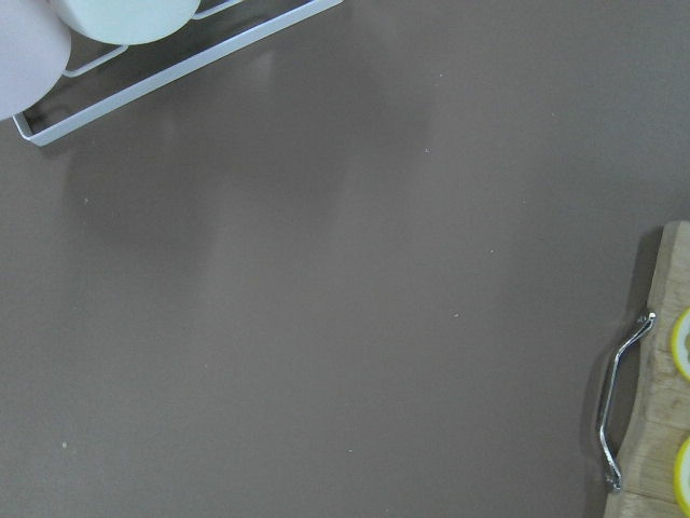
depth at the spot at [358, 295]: 12.8 inches
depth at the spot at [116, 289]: 12.6 inches
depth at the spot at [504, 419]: 12.7 inches
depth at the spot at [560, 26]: 13.5 inches
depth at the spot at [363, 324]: 12.8 inches
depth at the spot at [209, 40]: 13.1 inches
